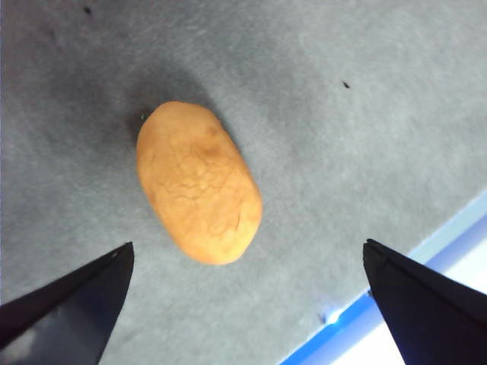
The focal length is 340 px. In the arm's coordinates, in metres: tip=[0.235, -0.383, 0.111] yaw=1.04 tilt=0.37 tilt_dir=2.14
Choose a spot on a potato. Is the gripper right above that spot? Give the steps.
Potato: at (200, 188)
Going straight down, the gripper lands at: (234, 233)
Gap right in the image ≈ -0.017 m
Gap up in the image ≈ 0.023 m
Image right, in the arm's axes = (cos(yaw), sin(yaw)) = (cos(1.04), sin(1.04)) = (0.506, 0.862)
Image up, in the arm's axes = (-sin(yaw), cos(yaw)) = (-0.862, 0.506)
Move = gap right × image right + gap up × image up = -0.017 × (0.506, 0.862) + 0.023 × (-0.862, 0.506) = (-0.028, -0.003) m
Goal = tip + move = (0.235, -0.383) + (-0.028, -0.003) = (0.207, -0.386) m
Length of the move = √((-0.028)² + (-0.003)²) = 0.028 m
Lined up (within 0.02 m)? 0.028 ≥ 0.02, so no
